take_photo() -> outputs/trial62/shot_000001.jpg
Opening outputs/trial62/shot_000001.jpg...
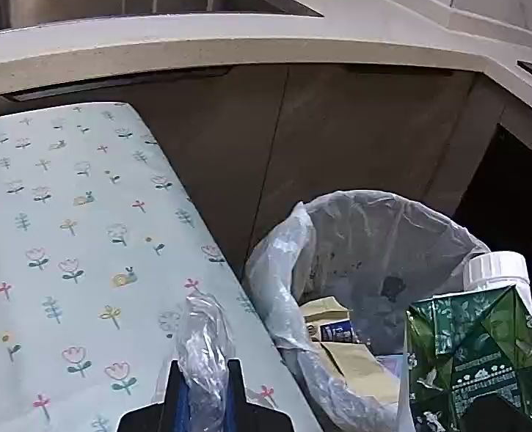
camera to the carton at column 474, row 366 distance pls around 14.2 cm
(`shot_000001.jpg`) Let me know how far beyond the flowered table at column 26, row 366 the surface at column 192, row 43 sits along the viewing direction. around 29.6 cm
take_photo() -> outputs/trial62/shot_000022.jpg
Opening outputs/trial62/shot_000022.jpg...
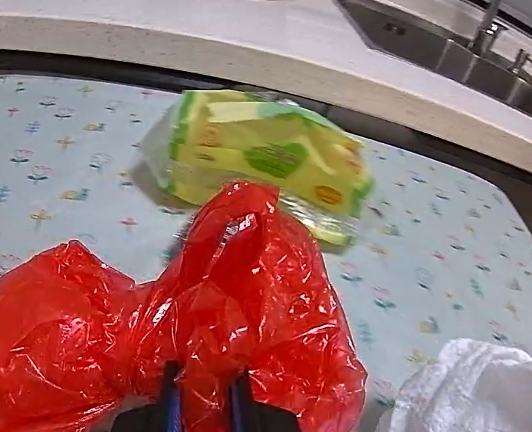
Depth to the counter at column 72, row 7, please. around 41.4 cm
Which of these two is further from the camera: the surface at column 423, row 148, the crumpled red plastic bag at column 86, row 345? the surface at column 423, row 148
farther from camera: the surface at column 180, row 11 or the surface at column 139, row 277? the surface at column 180, row 11
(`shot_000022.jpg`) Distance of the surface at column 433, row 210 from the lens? around 42.5 cm
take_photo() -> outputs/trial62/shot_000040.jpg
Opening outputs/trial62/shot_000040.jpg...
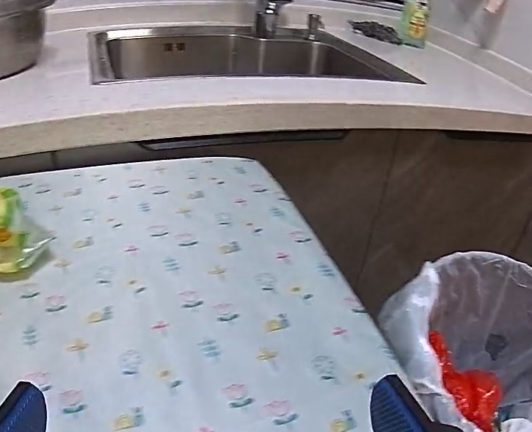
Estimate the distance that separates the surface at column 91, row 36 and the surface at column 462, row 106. around 73.9 cm
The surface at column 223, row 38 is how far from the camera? around 98.3 cm
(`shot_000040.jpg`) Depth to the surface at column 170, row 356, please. around 30.2 cm
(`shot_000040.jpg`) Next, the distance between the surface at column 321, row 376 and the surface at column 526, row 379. around 33.7 cm
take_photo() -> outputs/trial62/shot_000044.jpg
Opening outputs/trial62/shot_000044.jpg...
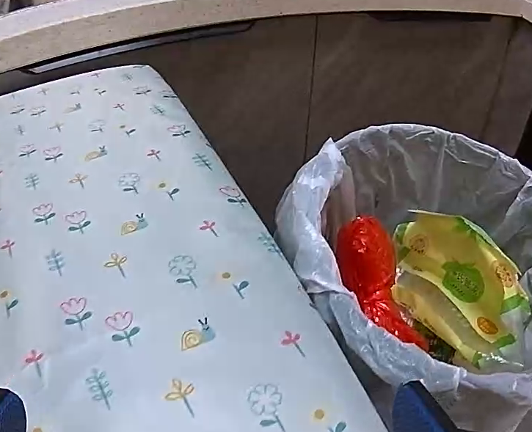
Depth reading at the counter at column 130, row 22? around 47.8 cm
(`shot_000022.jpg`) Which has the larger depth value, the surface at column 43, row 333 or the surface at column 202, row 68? the surface at column 202, row 68
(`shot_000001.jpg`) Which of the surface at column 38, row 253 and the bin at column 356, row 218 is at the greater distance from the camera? the bin at column 356, row 218
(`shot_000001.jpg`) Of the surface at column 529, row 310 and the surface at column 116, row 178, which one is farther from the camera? the surface at column 116, row 178
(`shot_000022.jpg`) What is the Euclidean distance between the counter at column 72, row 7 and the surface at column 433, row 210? around 42.4 cm
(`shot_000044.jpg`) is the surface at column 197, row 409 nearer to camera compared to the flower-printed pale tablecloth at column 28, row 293 yes
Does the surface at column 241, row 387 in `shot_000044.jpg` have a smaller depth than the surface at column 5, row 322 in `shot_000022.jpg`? no
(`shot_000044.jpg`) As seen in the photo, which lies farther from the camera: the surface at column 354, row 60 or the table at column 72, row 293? the surface at column 354, row 60
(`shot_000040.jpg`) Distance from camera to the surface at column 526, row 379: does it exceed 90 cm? no
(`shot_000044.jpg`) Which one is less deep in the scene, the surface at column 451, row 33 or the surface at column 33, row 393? the surface at column 33, row 393
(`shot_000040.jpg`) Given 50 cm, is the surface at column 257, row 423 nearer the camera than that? yes
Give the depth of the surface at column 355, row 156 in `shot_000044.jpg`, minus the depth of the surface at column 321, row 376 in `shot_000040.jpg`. 7.3 cm
